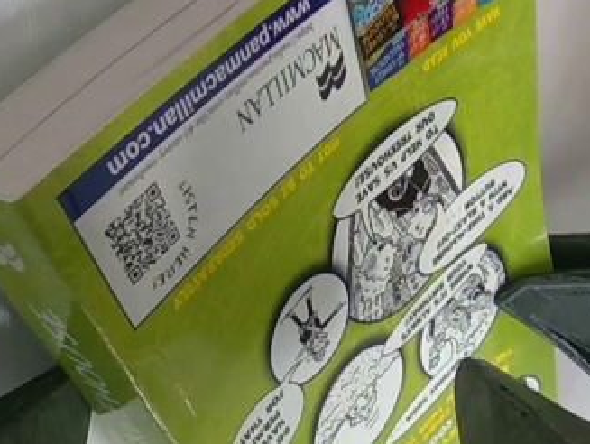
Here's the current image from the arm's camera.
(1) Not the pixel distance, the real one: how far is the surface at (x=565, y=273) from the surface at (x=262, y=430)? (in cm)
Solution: 11.4 cm
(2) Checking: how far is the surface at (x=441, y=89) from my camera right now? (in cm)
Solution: 16.2 cm
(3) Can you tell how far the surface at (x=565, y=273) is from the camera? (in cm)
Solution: 21.7 cm
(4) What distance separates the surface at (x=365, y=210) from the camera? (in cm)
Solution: 15.6 cm
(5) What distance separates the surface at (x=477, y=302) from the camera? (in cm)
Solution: 20.9 cm
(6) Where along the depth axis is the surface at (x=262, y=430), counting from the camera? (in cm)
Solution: 15.3 cm
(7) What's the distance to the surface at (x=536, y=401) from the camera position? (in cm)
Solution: 11.5 cm
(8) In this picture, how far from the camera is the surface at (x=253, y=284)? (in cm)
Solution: 13.7 cm
